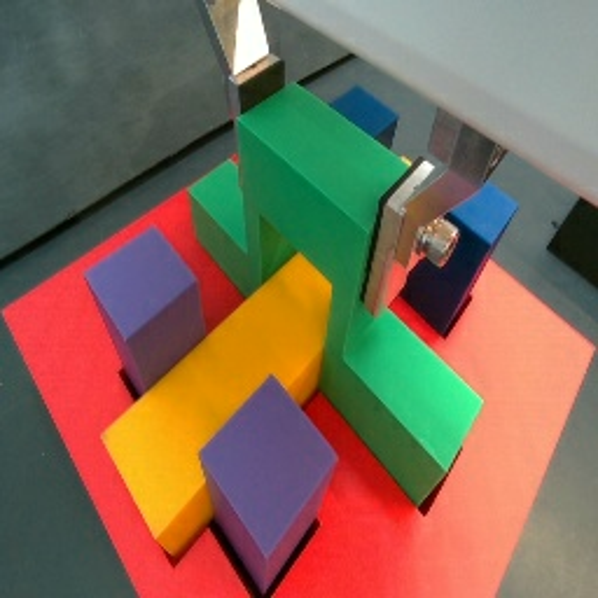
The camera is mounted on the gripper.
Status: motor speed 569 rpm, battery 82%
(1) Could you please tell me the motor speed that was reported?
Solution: 569 rpm
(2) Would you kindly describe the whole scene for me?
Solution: Metal gripper fingers are on either side of a green, arch-shaped piece that straddles a yellow bar. Purple and blue blocks stand around them on a red base, which rests on a dark grey surface.
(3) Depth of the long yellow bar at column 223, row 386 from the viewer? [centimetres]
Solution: 14.5
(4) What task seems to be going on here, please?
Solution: Assembling or taking apart a block puzzle
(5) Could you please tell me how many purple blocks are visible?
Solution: There are two purple blocks.
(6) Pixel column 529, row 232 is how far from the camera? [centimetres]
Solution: 32.7
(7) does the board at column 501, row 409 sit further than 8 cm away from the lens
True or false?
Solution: true
